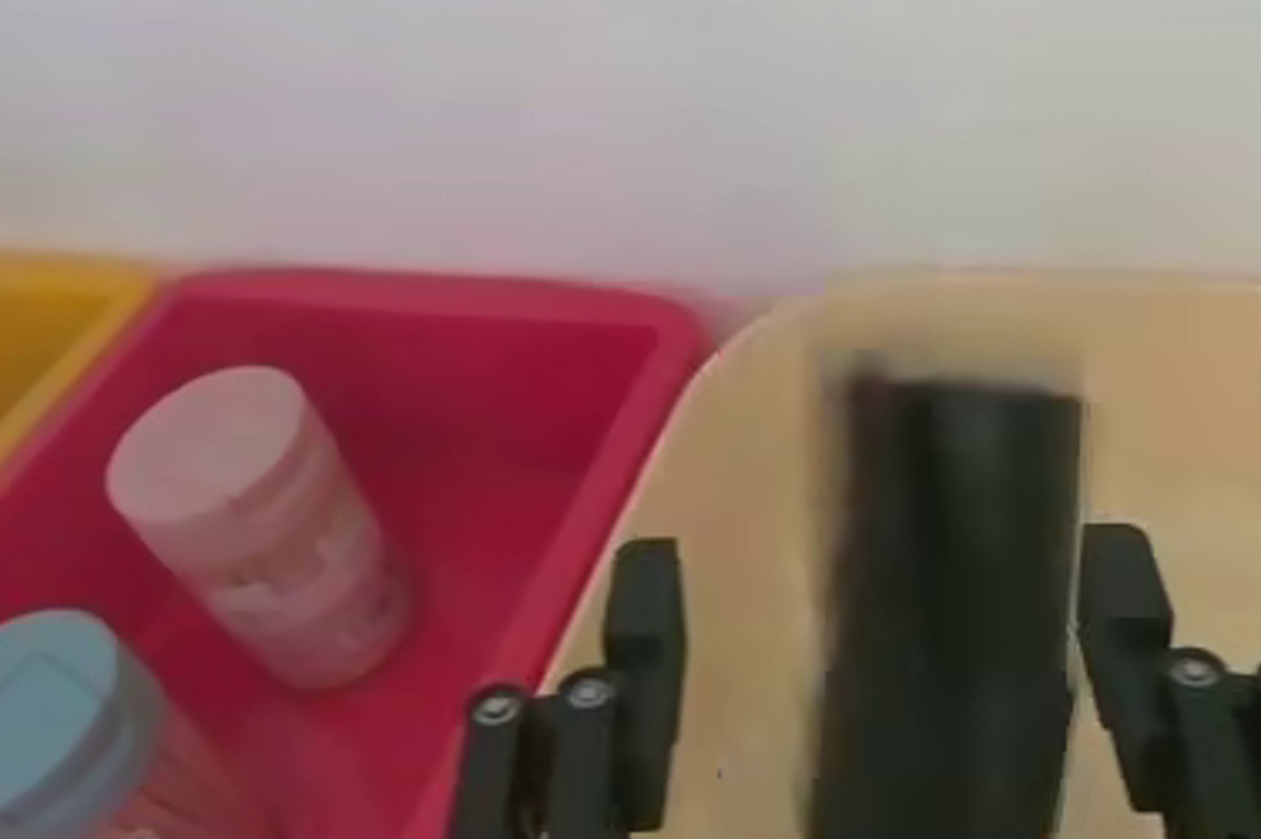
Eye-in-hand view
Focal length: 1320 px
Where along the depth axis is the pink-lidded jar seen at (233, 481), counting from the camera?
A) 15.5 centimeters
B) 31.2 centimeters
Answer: B
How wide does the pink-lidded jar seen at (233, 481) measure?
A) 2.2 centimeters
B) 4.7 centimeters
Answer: B
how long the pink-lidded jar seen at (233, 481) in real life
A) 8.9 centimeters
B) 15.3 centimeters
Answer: A
